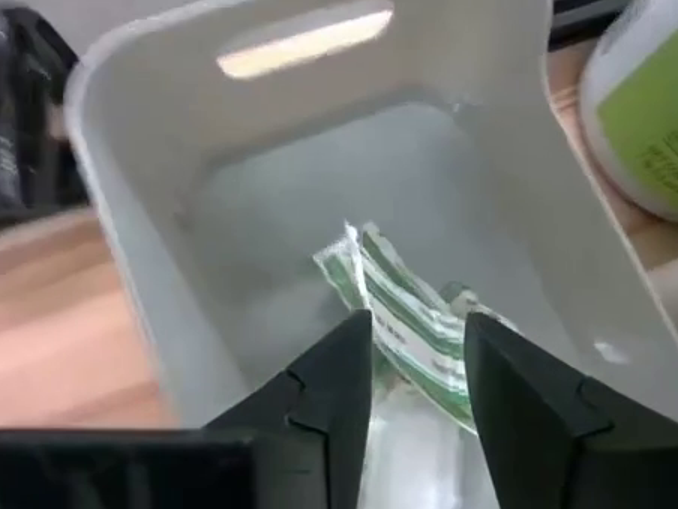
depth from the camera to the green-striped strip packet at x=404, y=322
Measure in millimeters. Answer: about 168 millimeters
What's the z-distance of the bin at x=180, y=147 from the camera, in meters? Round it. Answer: about 0.17 meters
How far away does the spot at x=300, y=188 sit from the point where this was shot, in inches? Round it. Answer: about 8 inches
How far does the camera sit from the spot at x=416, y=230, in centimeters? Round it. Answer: about 20 centimeters
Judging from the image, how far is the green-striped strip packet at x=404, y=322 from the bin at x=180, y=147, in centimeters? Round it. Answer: about 10 centimeters
